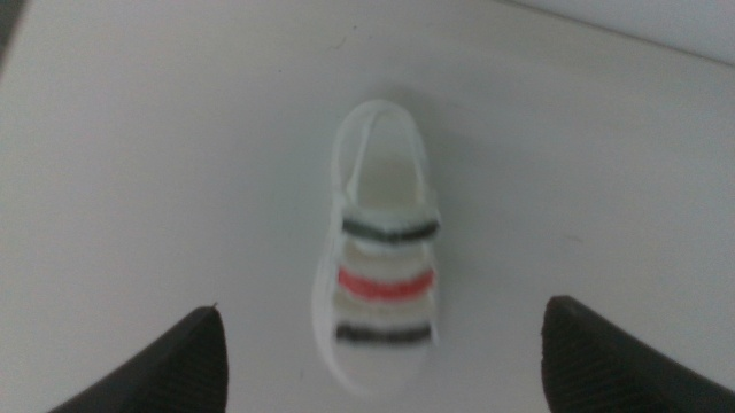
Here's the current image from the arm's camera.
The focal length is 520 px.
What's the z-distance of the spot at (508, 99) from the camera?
10.9 inches

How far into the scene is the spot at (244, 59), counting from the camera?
10.3 inches

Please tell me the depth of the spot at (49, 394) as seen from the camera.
9.3 inches

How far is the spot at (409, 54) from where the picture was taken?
10.7 inches

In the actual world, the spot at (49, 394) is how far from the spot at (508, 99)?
10.4 inches

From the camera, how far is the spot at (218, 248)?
9.9 inches

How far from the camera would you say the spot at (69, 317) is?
9.5 inches

